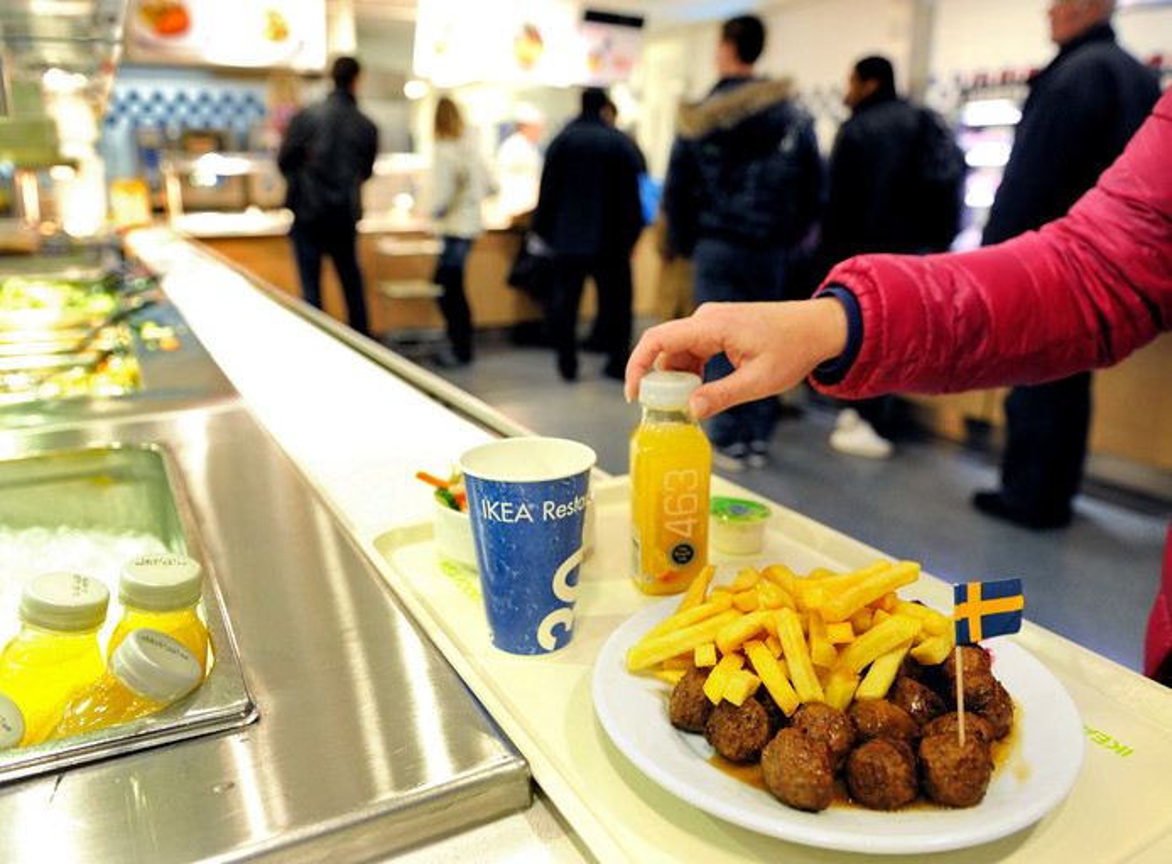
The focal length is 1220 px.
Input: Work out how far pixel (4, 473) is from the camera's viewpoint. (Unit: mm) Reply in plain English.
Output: Roughly 1010 millimetres.
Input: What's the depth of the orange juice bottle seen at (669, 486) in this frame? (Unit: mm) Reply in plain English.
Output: Looks like 783 millimetres.
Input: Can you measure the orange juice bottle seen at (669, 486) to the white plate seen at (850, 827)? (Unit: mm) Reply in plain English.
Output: About 282 millimetres.
